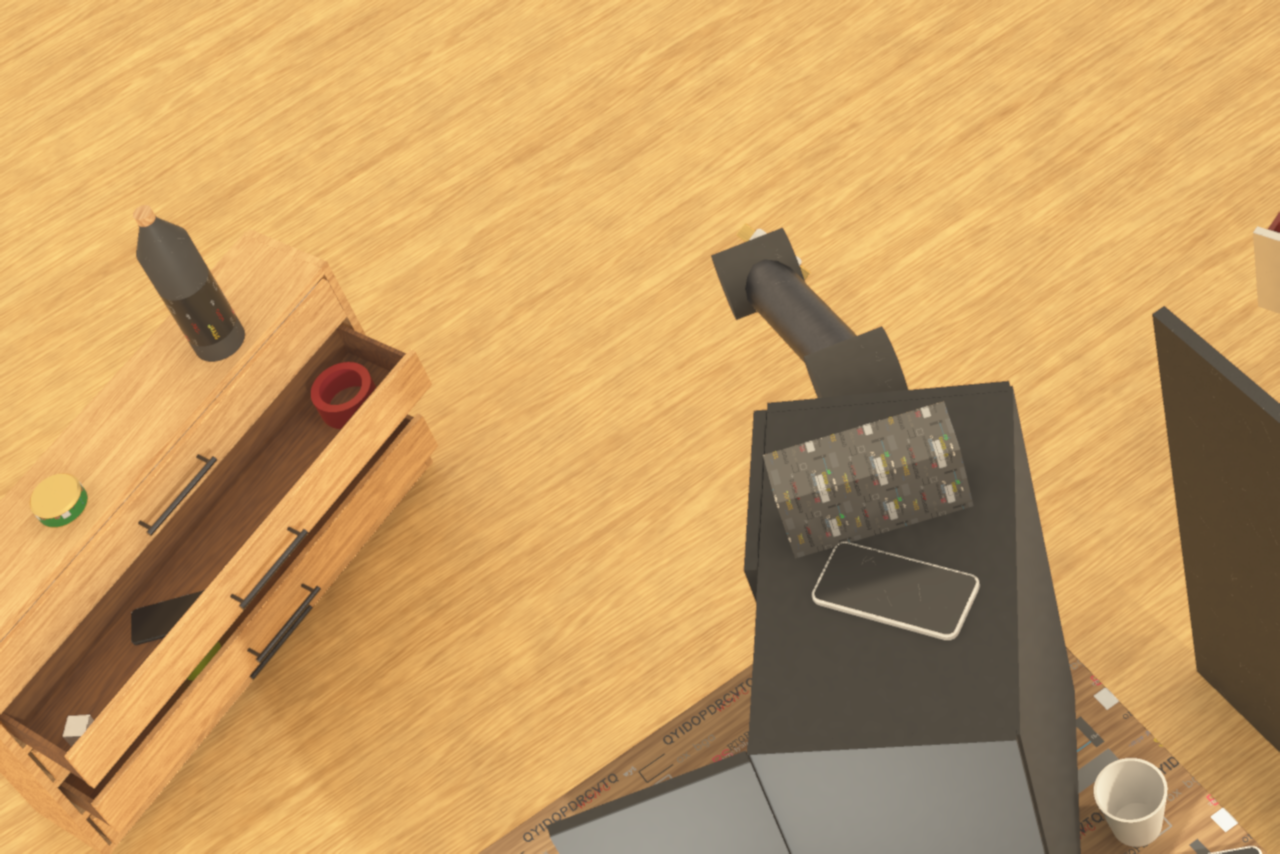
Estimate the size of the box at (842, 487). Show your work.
Physical size ≈ 18.1 cm
Edges: (777, 507), (960, 453)
Size in pixels = √((960 - 777)² + (507 - 453)²) = 191 px
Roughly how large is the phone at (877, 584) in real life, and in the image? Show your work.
Physical size ≈ 14.9 cm
Edges: (824, 570), (968, 610)
Size in pixels = √((968 - 824)² + (610 - 570)²) = 149 px
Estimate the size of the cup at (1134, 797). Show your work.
Physical size ≈ 9.5 cm
Edges: (1116, 761), (1154, 838)
Size in pixels = √((1154 - 1116)² + (838 - 761)²) = 86 px
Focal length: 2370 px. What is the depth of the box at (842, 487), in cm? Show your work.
Depth = focal length · physical size / size in pixels = 2370 · 18.1 / 191 = 224.6 cm
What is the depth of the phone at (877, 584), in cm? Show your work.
Depth = focal length · physical size / size in pixels = 2370 · 14.9 / 149 = 237.0 cm
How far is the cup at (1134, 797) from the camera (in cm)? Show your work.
Depth = focal length · physical size / size in pixels = 2370 · 9.5 / 86 = 261.8 cm
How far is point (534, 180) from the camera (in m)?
4.694
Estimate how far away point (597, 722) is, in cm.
388.7
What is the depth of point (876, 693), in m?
2.212
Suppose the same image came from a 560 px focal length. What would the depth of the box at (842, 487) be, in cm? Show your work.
Depth = focal length · physical size / size in pixels = 560 · 18.1 / 191 = 53.1 cm
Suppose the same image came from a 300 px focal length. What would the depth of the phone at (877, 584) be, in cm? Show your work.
Depth = focal length · physical size / size in pixels = 300 · 14.9 / 149 = 30.0 cm
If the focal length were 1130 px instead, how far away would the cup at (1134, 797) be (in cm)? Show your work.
Depth = focal length · physical size / size in pixels = 1130 · 9.5 / 86 = 124.8 cm
